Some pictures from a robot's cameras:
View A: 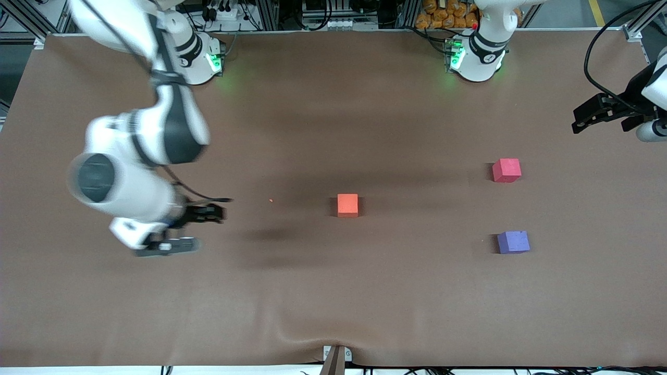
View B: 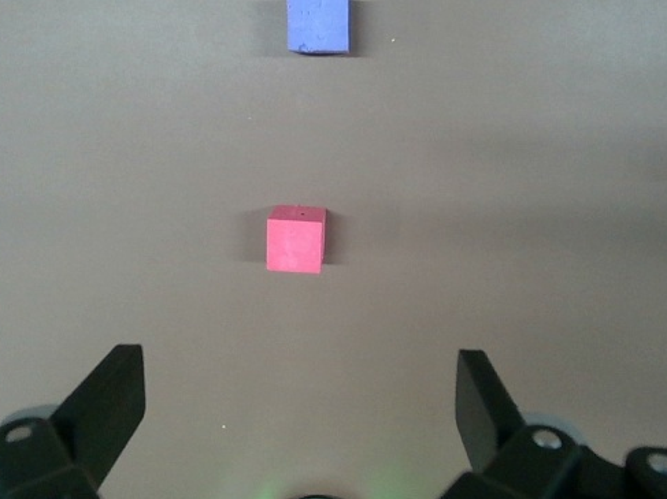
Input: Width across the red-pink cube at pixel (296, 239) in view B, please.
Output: 6.6 cm
